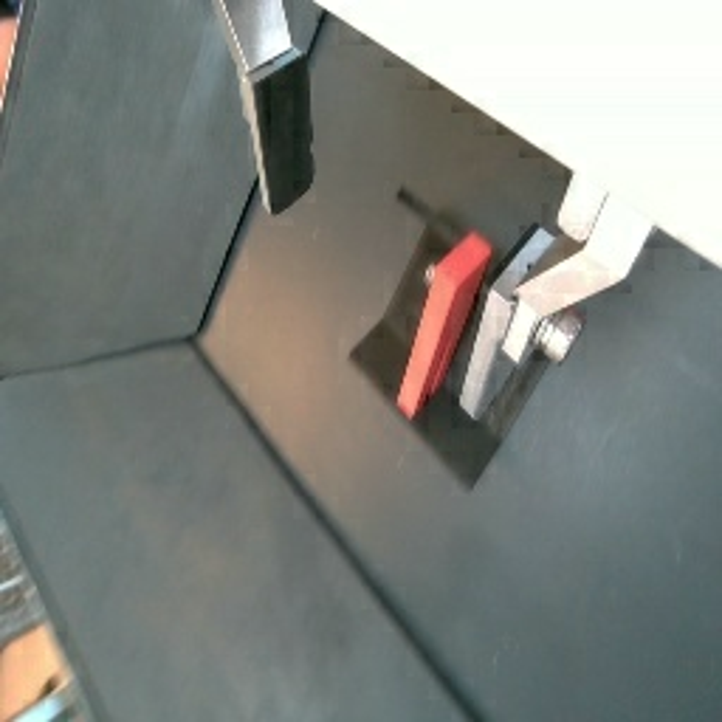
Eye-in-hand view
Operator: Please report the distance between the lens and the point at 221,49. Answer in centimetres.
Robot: 38.2
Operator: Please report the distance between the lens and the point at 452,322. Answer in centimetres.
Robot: 28.0
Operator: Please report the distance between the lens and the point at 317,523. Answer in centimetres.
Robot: 40.1
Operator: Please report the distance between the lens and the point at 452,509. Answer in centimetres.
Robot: 35.1
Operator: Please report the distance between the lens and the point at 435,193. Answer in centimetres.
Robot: 34.9
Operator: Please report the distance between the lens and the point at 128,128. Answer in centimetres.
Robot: 39.3
